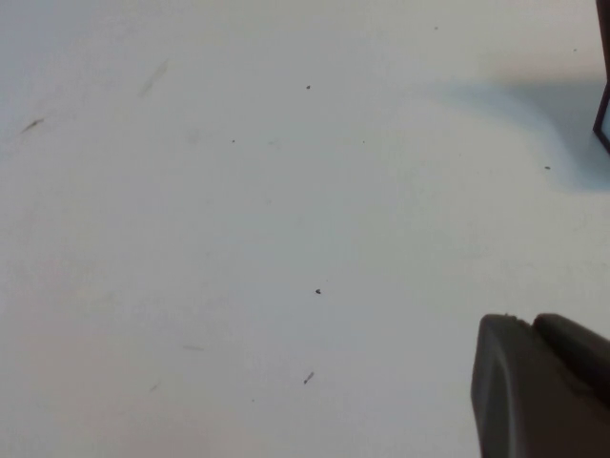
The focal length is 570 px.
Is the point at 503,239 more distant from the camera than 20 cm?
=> Yes.
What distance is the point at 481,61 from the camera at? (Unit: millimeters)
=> 399 mm.
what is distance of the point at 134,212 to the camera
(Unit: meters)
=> 0.329 m.
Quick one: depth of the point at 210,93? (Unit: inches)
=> 15.9 in.
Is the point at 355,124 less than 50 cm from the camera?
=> Yes.
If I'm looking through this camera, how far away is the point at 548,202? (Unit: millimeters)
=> 298 mm.
